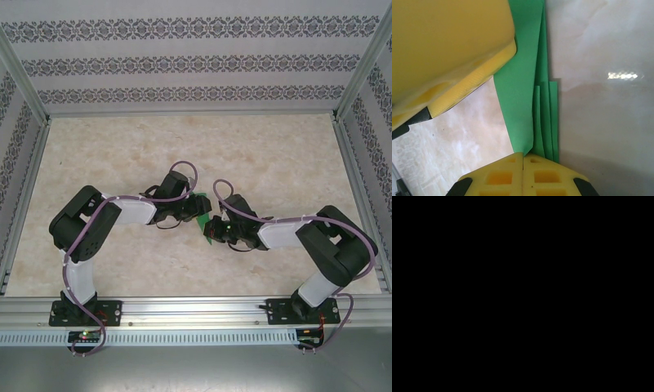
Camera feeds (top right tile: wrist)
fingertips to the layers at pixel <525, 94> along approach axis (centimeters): 0.6
